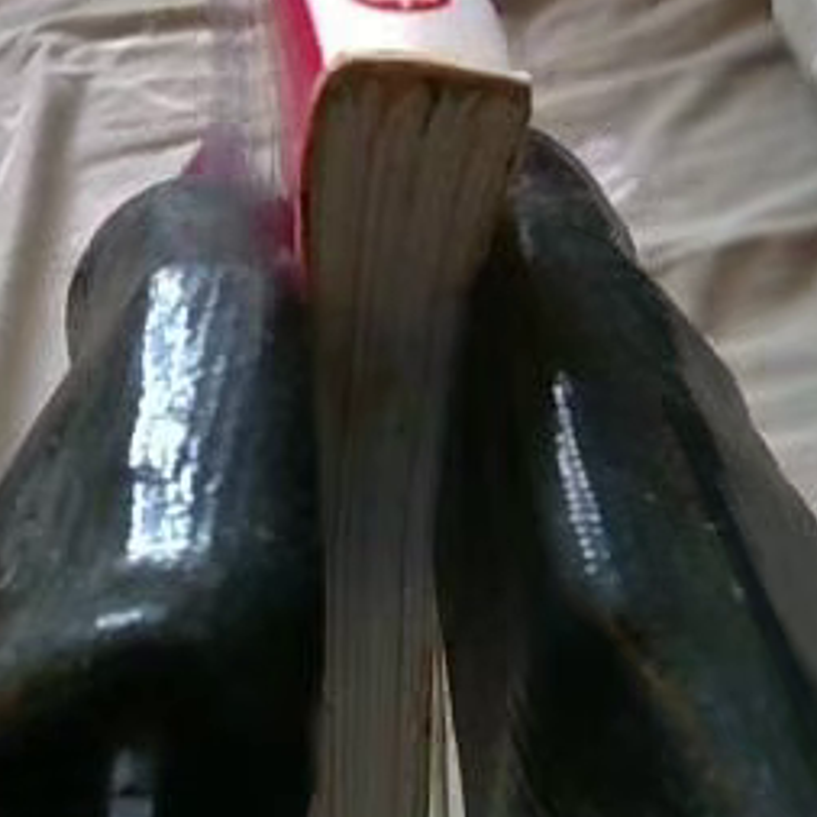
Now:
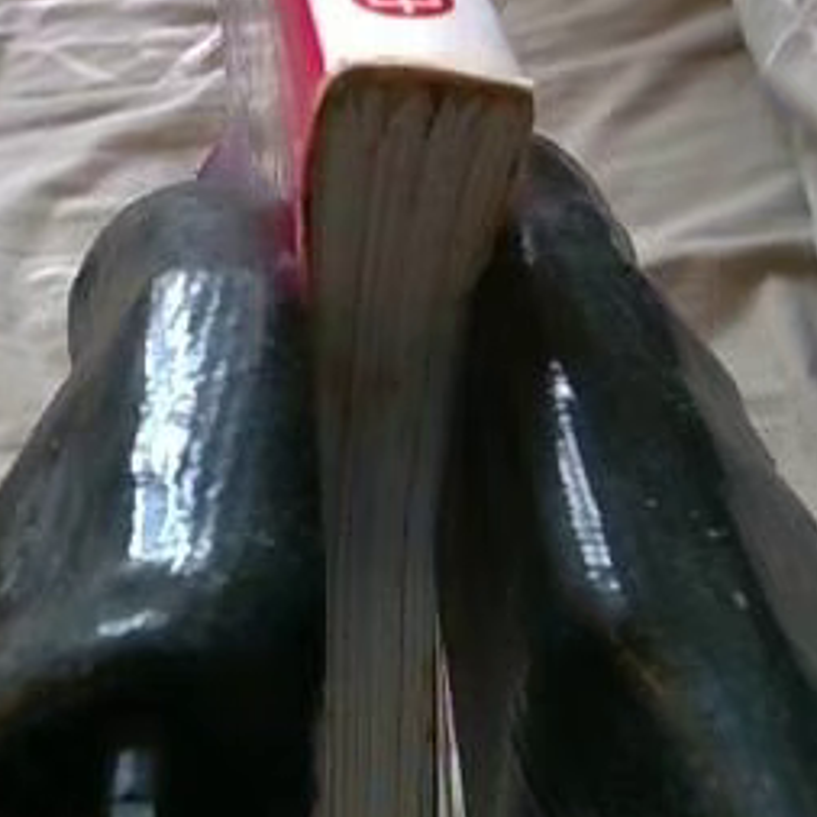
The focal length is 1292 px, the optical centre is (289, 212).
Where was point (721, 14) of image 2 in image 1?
[762, 28]
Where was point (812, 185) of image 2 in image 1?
out of view
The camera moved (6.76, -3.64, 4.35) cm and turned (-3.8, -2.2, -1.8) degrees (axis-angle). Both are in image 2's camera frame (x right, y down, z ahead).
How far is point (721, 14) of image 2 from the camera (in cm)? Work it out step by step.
Match in image 1: (762, 28)
Lens distortion: small
With the camera's turn undone = (762, 28) rotated by (3.8, 2.2, 1.8) degrees = (832, -48)
Shift in x = 832 - 721 = 111 px
Pixels from centre = 832 - 289 = 543 px
Depth = (focal length * move right - pixels from centre * move ahead) / shift = (1292 * 6.76 - 543 * 4.35) / 111 = (8733.92 - 2362.05) / 111 = 6371.87 / 111 = 57.4 cm
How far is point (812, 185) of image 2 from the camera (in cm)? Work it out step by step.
Match in image 1: out of view, so can't triangulate
Depth: about 47.0 cm
